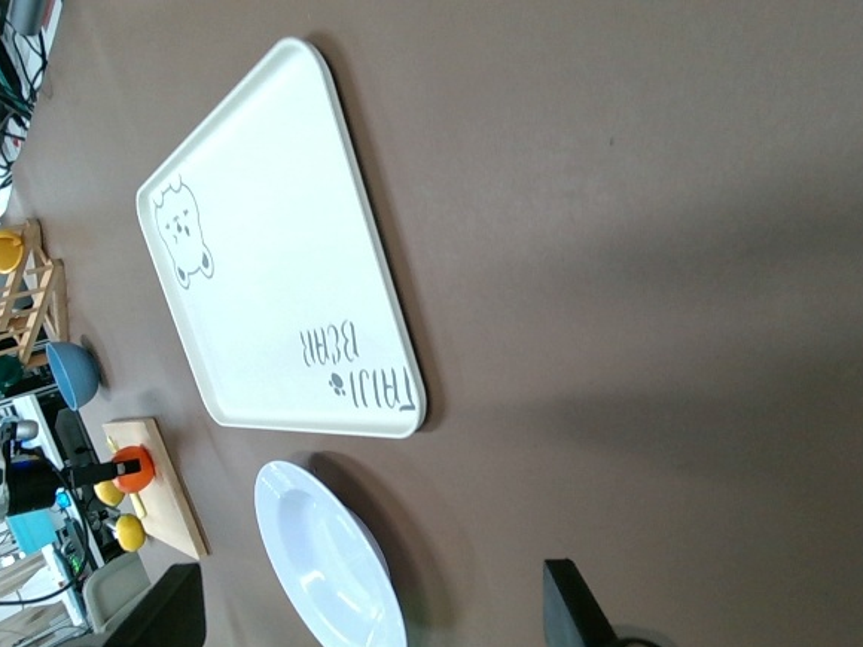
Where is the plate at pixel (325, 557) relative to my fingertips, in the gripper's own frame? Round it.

Shift 3 in left, 7 in down and 15 in forward.

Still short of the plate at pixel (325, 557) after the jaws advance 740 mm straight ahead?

No.

